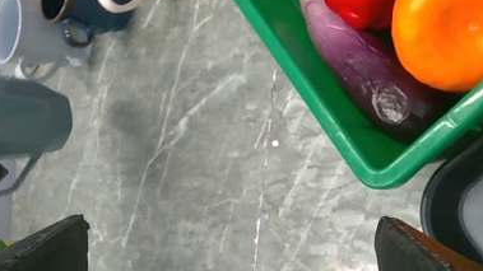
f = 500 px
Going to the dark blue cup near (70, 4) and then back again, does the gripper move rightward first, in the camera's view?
no
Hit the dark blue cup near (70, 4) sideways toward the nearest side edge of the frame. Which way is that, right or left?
left
